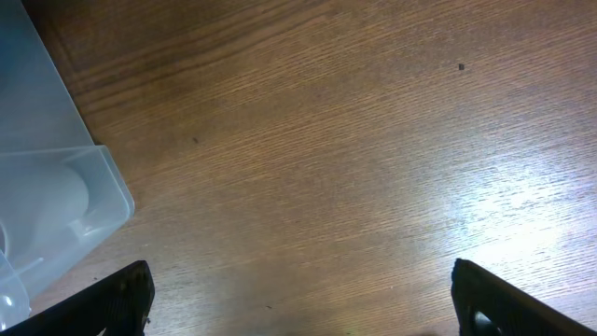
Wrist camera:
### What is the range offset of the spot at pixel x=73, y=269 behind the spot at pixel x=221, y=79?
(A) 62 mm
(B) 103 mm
(A)

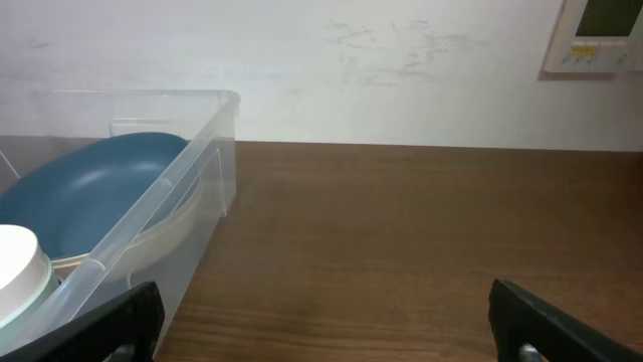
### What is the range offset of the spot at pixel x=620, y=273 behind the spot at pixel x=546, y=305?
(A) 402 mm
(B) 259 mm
(B)

